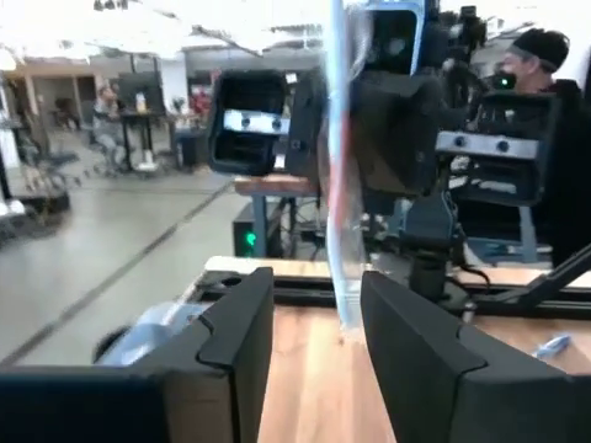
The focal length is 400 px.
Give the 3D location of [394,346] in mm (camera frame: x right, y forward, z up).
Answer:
(20, 82, -26)

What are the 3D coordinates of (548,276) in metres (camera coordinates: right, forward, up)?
(0.378, 0.602, -0.082)

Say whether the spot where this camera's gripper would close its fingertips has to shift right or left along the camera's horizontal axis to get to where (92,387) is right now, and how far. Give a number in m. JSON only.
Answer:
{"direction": "left", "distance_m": 0.024}

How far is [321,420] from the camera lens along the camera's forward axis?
1.377 ft

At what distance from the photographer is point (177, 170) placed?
6116 mm

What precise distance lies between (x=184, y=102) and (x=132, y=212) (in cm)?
194.4

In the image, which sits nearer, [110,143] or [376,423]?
[376,423]

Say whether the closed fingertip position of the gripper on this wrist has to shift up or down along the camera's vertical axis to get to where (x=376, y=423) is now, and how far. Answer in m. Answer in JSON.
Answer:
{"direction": "down", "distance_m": 0.191}

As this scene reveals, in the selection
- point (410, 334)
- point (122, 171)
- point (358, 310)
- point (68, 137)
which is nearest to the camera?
point (410, 334)

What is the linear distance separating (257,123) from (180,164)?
5986mm

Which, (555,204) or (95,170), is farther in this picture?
(95,170)

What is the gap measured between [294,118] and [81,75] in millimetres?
6049

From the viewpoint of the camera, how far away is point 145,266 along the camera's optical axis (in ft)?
9.884

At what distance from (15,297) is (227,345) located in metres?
3.100

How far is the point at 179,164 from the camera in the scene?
5935 mm

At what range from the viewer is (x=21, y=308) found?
7.880 feet

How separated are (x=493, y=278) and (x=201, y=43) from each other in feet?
17.964

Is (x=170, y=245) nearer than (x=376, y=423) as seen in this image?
No

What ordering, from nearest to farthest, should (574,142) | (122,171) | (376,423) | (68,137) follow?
(376,423), (574,142), (68,137), (122,171)

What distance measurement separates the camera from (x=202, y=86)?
5508 mm

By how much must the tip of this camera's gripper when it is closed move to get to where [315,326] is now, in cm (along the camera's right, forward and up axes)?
(2.3, 48.3, -13.6)

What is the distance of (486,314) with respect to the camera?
0.615 metres

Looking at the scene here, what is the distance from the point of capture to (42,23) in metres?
4.762

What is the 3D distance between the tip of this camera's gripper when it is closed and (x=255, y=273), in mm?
20

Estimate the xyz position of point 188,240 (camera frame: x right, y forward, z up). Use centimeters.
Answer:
(-96.1, 356.1, -17.2)

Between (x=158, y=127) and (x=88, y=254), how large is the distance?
3.022 metres

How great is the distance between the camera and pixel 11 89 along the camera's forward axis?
4736 millimetres
